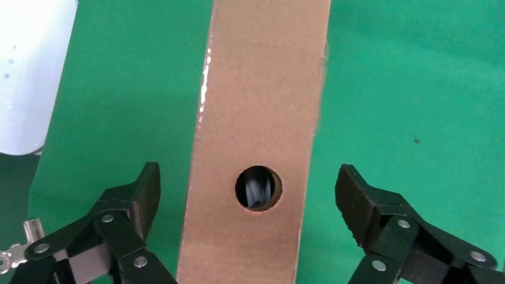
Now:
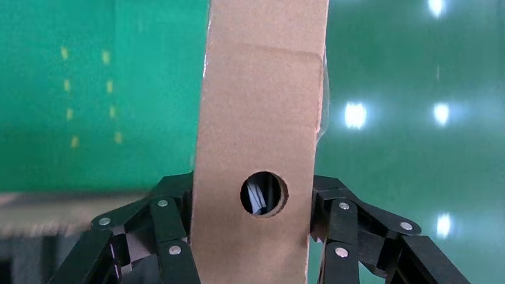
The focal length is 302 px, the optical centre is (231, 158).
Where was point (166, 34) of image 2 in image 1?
[356, 93]
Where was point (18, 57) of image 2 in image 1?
[144, 106]
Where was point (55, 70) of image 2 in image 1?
[185, 131]
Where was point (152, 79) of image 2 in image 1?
[320, 162]
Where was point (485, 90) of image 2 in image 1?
out of view
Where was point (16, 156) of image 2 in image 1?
hidden
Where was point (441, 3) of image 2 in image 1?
out of view
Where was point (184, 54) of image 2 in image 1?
[379, 128]
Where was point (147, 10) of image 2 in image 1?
[334, 52]
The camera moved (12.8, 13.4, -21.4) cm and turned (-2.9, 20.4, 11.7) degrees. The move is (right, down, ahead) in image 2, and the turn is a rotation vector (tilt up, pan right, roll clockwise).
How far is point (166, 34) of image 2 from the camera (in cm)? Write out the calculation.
In image 1: (356, 93)
Lens distortion: small
With the camera's turn undone = (356, 93) rotated by (2.9, -20.4, -11.7) degrees = (227, 70)
Disparity in x = 227 − 166 = 61 px
Pixels from centre = 227 − 231 = -4 px
Depth = (focal length × move right − pixels from centre × move ahead) / disparity = (302 × 12.8 − (-4) × (-21.4)) / 61 = (3865.6 − 85.6) / 61 = 3780 / 61 = 62.0 cm
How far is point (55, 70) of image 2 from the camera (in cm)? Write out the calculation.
In image 1: (185, 131)
Lens distortion: small
With the camera's turn undone = (185, 131) rotated by (2.9, -20.4, -11.7) degrees = (56, 134)
Disparity in y = 134 − 70 = 64 px
Pixels from centre = 134 − 158 = -24 px
Depth = (focal length × move down − pixels from centre × move ahead) / disparity = (302 × 13.4 − (-24) × (-21.4)) / 64 = (4046.8 − 513.6) / 64 = 3533.2 / 64 = 55.2 cm
